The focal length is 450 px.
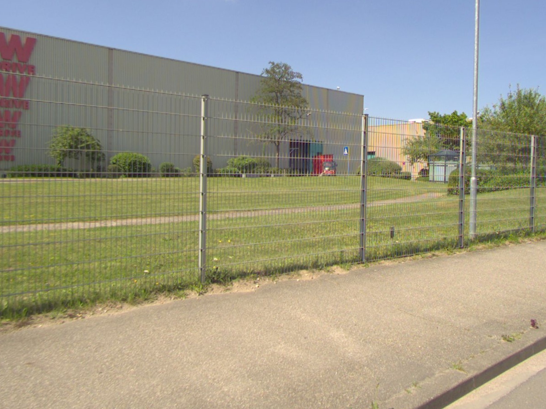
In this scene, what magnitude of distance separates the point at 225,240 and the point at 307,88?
55.5m

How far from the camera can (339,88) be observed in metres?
64.3

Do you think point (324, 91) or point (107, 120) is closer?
point (107, 120)

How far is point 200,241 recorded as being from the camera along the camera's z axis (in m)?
7.10

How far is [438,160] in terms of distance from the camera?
7.29 meters

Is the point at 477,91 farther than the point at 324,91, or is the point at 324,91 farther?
the point at 324,91

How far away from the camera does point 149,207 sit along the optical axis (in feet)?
40.9

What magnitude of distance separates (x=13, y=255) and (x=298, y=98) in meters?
45.3

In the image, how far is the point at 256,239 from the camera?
7.35 m

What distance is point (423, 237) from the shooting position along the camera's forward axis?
7995mm

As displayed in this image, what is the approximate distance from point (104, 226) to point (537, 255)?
7503mm

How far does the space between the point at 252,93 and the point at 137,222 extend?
1842 inches

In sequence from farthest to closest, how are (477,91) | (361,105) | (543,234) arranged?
(361,105)
(543,234)
(477,91)

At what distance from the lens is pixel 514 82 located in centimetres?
2181

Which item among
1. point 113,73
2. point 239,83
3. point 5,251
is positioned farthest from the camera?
point 239,83

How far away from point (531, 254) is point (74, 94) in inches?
1663

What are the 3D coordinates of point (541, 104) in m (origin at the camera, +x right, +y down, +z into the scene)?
(12.65, -4.53, 20.89)

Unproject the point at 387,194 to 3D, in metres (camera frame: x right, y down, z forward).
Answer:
(5.17, -0.43, 20.40)

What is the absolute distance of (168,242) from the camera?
6867 millimetres

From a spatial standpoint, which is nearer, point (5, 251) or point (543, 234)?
point (5, 251)

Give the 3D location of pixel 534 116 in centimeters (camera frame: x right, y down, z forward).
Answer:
(1258, -410, 2133)

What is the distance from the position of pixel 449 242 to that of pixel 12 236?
23.0 ft

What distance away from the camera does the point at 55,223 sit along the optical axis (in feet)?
31.3
